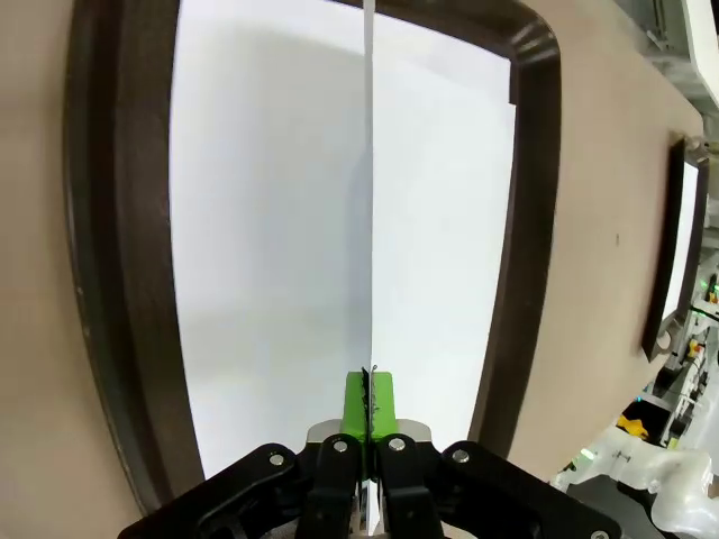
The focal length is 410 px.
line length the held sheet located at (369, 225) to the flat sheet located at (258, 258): 0.06 m
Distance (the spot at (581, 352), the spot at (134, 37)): 0.50 m
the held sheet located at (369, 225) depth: 0.20 m
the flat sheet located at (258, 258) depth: 0.18 m
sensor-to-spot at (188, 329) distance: 0.17 m
